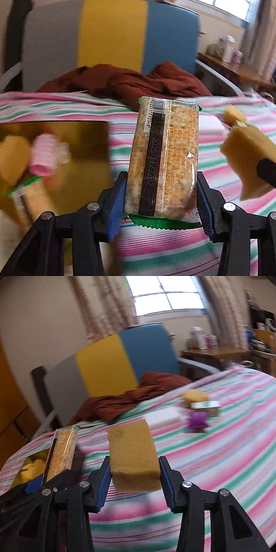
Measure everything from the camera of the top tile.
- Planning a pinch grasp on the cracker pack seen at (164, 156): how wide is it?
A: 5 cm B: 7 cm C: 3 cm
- A: 5 cm
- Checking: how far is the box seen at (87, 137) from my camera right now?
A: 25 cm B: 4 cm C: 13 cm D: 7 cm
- A: 25 cm
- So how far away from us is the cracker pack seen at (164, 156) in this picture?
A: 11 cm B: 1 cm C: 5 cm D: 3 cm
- A: 11 cm
